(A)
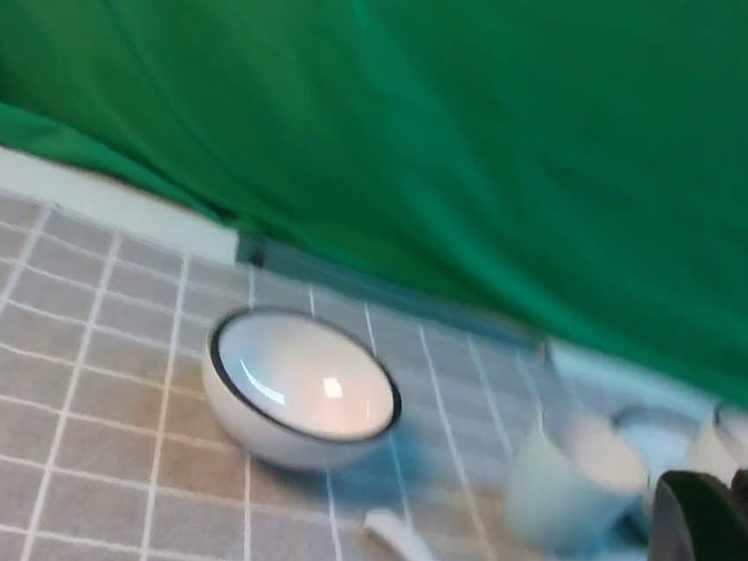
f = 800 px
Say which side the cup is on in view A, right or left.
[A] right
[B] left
A
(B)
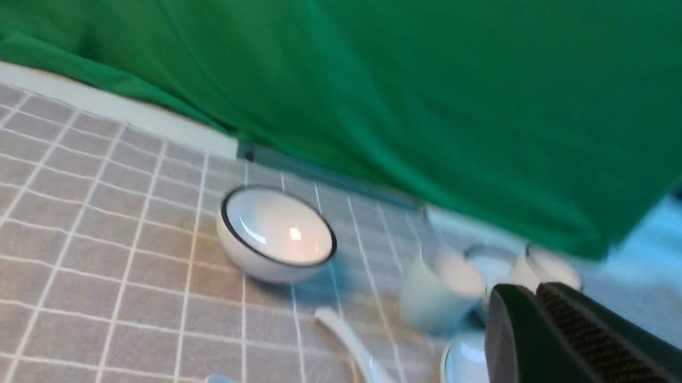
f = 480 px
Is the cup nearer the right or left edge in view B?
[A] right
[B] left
A
